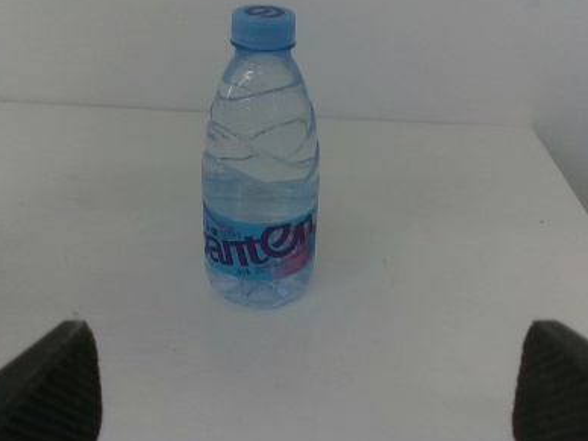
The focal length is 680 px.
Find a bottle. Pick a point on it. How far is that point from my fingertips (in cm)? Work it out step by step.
Where the fingertips would meet: at (311, 370), depth ≈ 11.9 cm
Bottle: at (261, 158), depth ≈ 34.3 cm
Forward = object depth - fingertip depth = 34.3 - 11.9 = 22.4 cm
Right of the fingertips ≈ -1.2 cm
Down from the fingertips ≈ -4.6 cm
Distance = √(forward² + right² + down²) = √(22.4² + (-1.2)² + (-4.6)²) = 22.9 cm
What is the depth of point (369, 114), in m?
0.647
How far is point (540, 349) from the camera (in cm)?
10.8
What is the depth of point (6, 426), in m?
0.083
